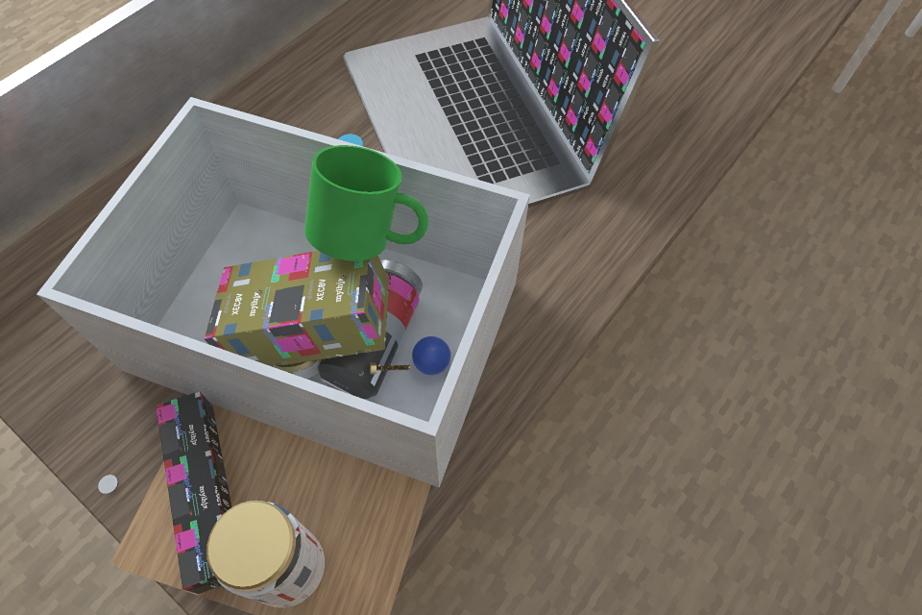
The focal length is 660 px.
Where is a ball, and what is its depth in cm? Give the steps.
Location: (431, 356)
Edge pixels: (431, 336), (431, 375)
Span in the image = 375 − 336 = 39 px
Real span ≈ 4.1 cm
Distance from the camera = focal length × real span / span in the image = 660 × 4.1 / 39 = 69.4 cm
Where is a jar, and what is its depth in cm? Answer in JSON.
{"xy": [265, 554], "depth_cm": 51.1}
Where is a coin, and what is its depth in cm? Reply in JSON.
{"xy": [108, 484], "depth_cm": 67.0}
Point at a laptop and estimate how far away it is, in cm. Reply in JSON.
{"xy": [510, 92], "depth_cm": 93.0}
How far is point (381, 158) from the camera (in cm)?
64.1
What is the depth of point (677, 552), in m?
1.29
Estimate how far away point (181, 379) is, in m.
0.67
